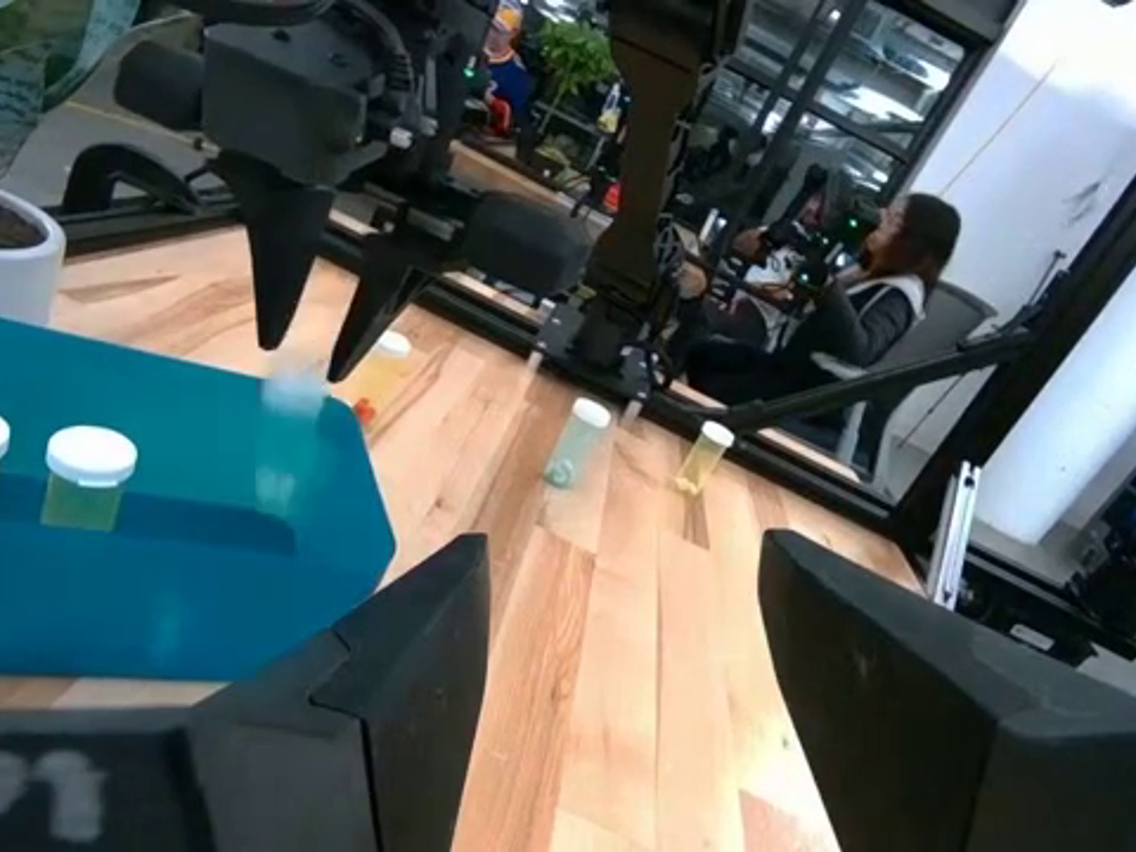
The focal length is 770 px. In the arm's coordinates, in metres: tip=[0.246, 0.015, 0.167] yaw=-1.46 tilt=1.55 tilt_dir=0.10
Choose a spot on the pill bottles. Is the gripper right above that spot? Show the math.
Pill bottles: pixel (93, 476)
Spot straight below the gripper: below the image
Error right in the image ≈ -0.132 m
Error up in the image ≈ 0.142 m
Image right, in the arm's axes = (cos(yaw), sin(yaw)) = (cos(-1.46), sin(-1.46)) = (0.111, -0.994)
Image up, in the arm's axes = (-sin(yaw), cos(yaw)) = (0.994, 0.111)
Move = error right × image right + error up × image up = -0.132 × (0.111, -0.994) + 0.142 × (0.994, 0.111) = (0.126, 0.147) m
New position = tip + move = (0.246, 0.015) + (0.126, 0.147) = (0.372, 0.162) m
Distance to move = √(0.126² + 0.147²) = 0.194 m
Lined up (within 0.02 m)? 0.194 ≥ 0.02, so no
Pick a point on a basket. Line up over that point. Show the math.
Basket: pixel (159, 595)
Spot straight below the gripper: below the image
Error right in the image ≈ -0.093 m
Error up in the image ≈ 0.123 m
Image right, in the arm's axes = (cos(yaw), sin(yaw)) = (cos(-1.46), sin(-1.46)) = (0.111, -0.994)
Image up, in the arm's axes = (-sin(yaw), cos(yaw)) = (0.994, 0.111)
Move = error right × image right + error up × image up = -0.093 × (0.111, -0.994) + 0.123 × (0.994, 0.111) = (0.112, 0.106) m
New position = tip + move = (0.246, 0.015) + (0.112, 0.106) = (0.358, 0.121) m
Distance to move = √(0.112² + 0.106²) = 0.154 m
Lined up before moving (within 0.02 m)? 0.154 ≥ 0.02, so no
